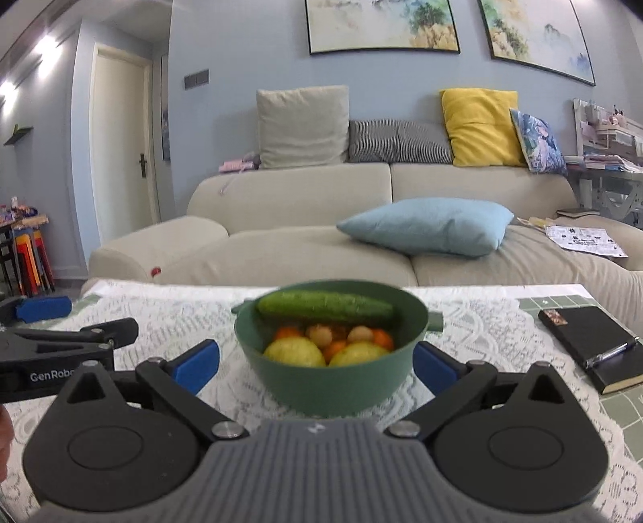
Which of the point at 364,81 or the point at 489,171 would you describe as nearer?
the point at 489,171

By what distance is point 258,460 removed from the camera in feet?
0.149

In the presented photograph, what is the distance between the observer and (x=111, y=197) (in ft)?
7.167

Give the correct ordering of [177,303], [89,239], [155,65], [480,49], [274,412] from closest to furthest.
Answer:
[274,412] < [177,303] < [480,49] < [89,239] < [155,65]

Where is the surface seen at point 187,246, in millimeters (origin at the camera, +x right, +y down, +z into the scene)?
(-476, -89, 1031)

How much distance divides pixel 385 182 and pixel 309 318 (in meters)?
1.057

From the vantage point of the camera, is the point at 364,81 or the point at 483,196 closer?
the point at 483,196

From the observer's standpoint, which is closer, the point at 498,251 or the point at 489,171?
the point at 498,251

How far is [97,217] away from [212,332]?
2.331m

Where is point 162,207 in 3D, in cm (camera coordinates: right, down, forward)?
(-159.9, -65.9, 278.0)

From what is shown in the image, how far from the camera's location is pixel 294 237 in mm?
977

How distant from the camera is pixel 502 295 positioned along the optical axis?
1.593 ft

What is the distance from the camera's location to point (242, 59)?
4.361 ft

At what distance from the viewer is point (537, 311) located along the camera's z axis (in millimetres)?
406

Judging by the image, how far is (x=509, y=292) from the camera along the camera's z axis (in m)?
0.492

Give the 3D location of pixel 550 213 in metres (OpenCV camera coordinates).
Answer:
(1.101, -0.274, 1.089)

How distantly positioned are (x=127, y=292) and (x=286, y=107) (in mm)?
1096

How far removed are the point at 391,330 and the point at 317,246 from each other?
531mm

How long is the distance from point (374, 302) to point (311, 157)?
3.742 feet

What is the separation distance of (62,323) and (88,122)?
2.229m

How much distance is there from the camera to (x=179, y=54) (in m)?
1.354

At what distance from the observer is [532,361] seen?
0.953 feet

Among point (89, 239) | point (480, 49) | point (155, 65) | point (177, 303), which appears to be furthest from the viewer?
point (155, 65)
